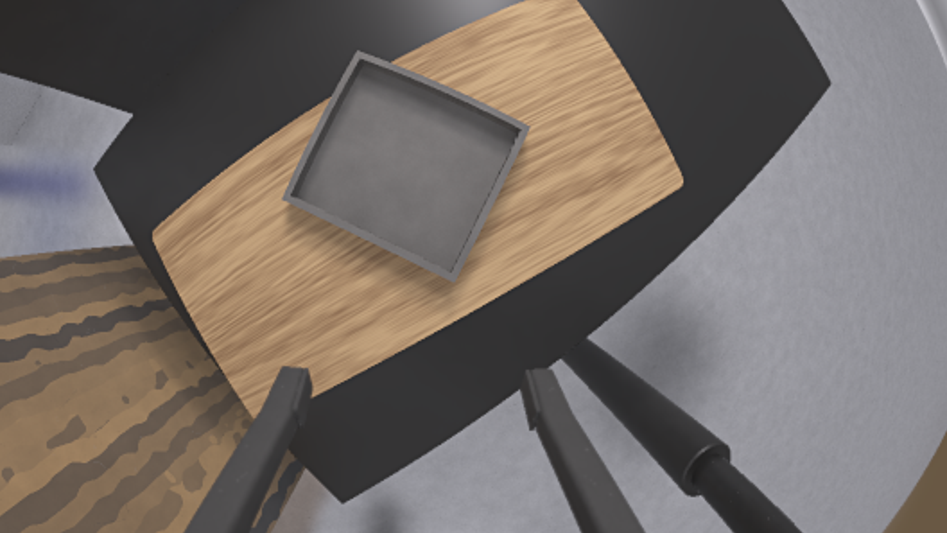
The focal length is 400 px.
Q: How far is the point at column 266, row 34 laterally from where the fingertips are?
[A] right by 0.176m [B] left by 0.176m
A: [B]
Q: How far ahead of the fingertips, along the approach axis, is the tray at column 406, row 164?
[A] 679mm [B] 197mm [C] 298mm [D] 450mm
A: [C]
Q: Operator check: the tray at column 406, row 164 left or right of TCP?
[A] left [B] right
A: [A]
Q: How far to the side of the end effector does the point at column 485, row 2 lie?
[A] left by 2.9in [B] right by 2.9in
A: [B]
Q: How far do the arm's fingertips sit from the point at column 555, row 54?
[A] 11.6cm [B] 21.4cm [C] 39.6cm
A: [C]
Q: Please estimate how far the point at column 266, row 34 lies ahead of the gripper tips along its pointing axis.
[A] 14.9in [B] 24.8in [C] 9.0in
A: [A]
